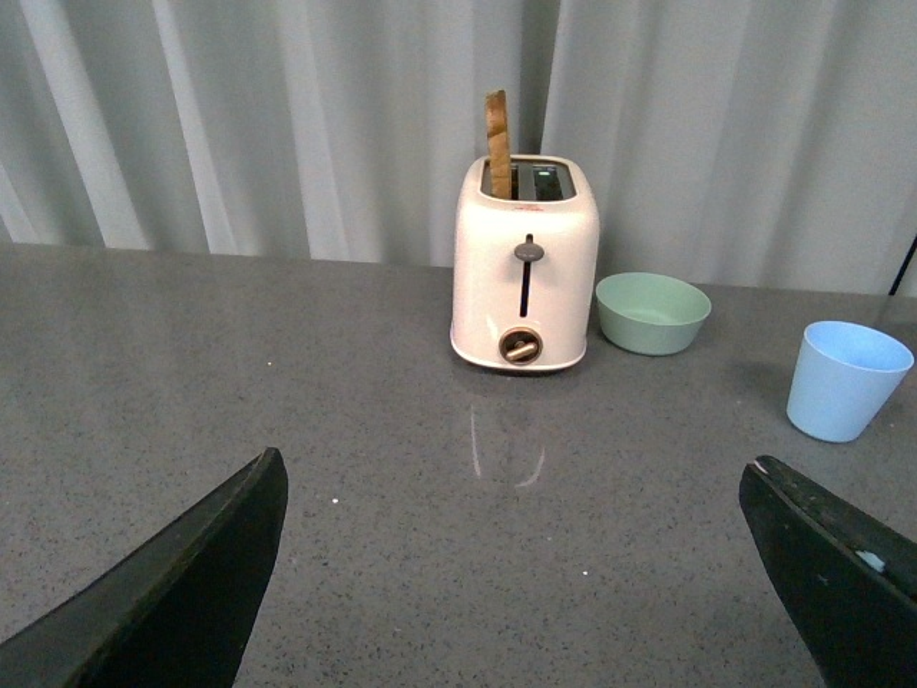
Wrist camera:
- The cream toaster: nearer than 80 centimetres to the end effector's fingertips? Return a boolean.
= true
